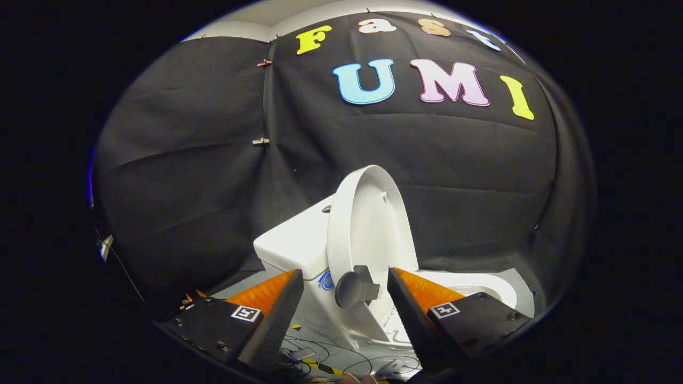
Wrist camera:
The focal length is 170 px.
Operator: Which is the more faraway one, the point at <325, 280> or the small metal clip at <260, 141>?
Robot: The small metal clip
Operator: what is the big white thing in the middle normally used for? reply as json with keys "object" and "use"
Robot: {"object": "toilet", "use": "getting rid of human waste by flushing it away"}
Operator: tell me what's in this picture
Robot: a fisheye view of two gripper fingers in front of a white toilet with its lid up, with a dark cloth backdrop and colorful letters behind it.
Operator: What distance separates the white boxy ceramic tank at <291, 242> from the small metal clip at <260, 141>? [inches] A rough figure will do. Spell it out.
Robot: Thirty-six inches
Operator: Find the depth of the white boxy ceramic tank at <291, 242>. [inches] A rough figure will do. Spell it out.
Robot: Eight inches
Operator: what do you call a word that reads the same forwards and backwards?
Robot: it's called a palindrome.
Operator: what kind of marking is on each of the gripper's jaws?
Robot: each one has a small square black-and-white marker on it.
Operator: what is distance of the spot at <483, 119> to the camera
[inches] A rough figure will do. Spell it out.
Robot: Twenty-one inches
